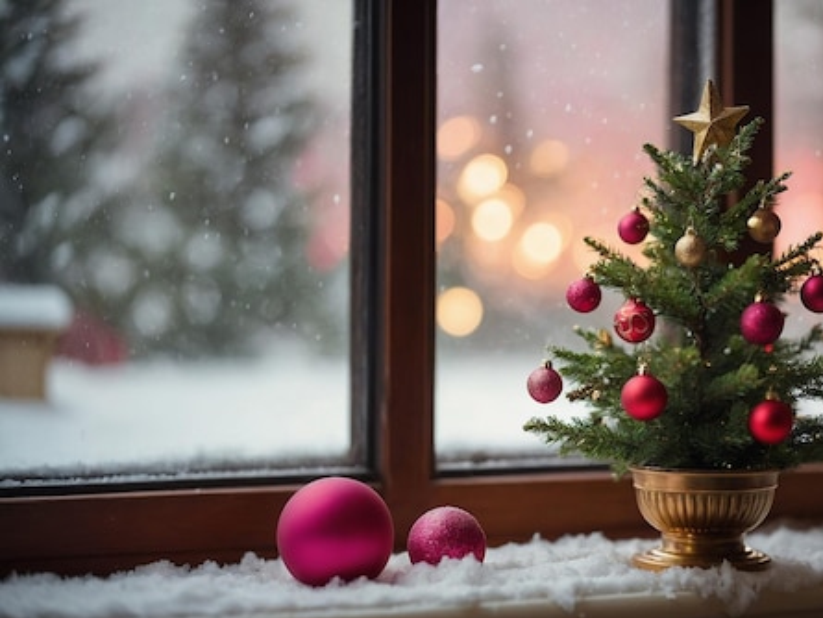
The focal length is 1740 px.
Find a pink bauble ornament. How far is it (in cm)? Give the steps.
Pixel: (335, 531)
Edges: (278, 543), (393, 520)
Apparent size = √((393 - 278)² + (543 - 520)²) = 117 px
Real size ≈ 7.7 cm
Distance from the camera = focal length × real size / apparent size = 1740 × 7.7 / 117 = 114.5 cm
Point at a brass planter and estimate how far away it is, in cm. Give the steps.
Pixel: (703, 515)
Edges: (640, 513), (766, 515)
Apparent size = √((766 - 640)² + (515 - 513)²) = 126 px
Real size ≈ 8.8 cm
Distance from the camera = focal length × real size / apparent size = 1740 × 8.8 / 126 = 121.5 cm
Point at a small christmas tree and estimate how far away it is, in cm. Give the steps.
Pixel: (703, 326)
Edges: (700, 467), (711, 86)
Apparent size = √((711 - 700)² + (467 - 86)²) = 381 px
Real size ≈ 26.7 cm
Distance from the camera = focal length × real size / apparent size = 1740 × 26.7 / 381 = 121.9 cm
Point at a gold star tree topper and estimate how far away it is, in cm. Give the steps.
Pixel: (712, 121)
Edges: (696, 161), (718, 91)
Apparent size = √((718 - 696)² + (161 - 91)²) = 73 px
Real size ≈ 5.3 cm
Distance from the camera = focal length × real size / apparent size = 1740 × 5.3 / 73 = 126.3 cm
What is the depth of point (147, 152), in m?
1.250
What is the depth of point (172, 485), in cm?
124.5
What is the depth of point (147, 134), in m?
1.249
